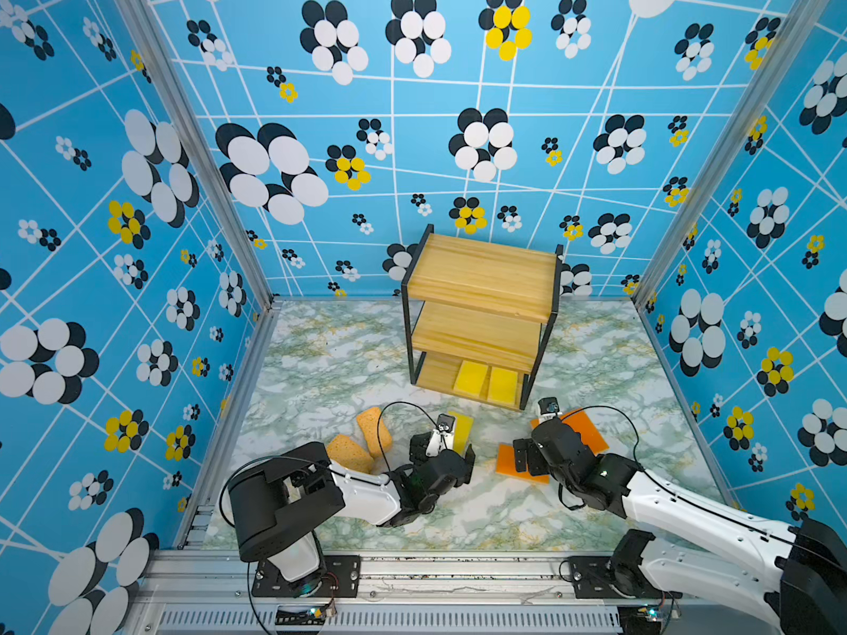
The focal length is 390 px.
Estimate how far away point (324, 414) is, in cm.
98.3
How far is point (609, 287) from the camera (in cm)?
122.9
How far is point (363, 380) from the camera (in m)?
1.048
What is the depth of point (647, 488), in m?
0.551
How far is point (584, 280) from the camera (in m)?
1.217
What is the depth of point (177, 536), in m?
0.850
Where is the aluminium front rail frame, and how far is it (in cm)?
(404, 592), 73.9 cm
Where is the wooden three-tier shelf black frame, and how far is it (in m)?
(466, 300), 0.755 m
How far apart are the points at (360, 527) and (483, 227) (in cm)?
80.3
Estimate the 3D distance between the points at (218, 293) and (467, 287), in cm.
66.8
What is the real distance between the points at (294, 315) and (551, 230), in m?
0.797
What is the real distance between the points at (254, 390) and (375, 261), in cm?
49.6
